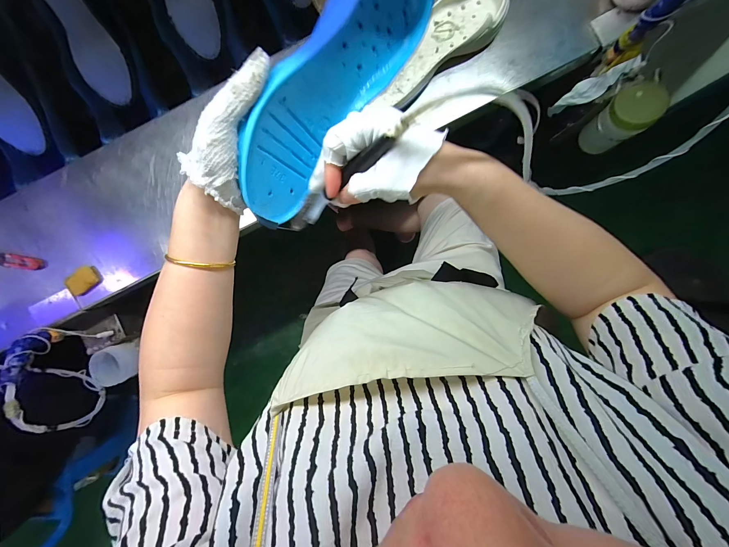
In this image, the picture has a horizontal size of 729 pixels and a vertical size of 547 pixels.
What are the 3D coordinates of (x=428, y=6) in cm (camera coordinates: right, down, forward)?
(5.8, -24.1, 28.0)

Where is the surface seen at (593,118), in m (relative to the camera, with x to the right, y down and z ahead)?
(0.437, -0.297, 0.591)

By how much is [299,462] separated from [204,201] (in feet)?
0.747

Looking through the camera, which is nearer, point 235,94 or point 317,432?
point 317,432

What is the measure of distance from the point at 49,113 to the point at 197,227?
0.592 metres

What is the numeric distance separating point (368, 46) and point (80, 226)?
0.592 metres

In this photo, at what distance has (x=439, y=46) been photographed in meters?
0.482

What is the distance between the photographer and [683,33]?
2.309 ft

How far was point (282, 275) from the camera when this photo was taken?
4.233 feet

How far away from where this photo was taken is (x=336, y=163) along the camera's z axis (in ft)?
0.845

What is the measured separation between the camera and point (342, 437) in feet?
0.664

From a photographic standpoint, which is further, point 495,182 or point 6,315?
point 6,315

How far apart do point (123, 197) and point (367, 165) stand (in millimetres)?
526

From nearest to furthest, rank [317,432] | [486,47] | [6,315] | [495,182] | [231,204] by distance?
1. [317,432]
2. [495,182]
3. [231,204]
4. [486,47]
5. [6,315]

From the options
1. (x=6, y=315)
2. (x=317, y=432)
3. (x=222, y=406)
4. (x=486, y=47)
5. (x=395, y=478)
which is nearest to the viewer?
(x=395, y=478)

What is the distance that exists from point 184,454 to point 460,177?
295mm

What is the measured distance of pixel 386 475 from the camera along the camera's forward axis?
0.169 metres

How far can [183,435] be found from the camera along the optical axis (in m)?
0.244

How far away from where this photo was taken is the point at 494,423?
0.589 ft

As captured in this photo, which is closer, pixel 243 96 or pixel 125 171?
pixel 243 96

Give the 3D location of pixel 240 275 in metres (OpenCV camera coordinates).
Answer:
(-0.484, 0.009, 1.205)

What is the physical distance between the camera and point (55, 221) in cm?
55.3
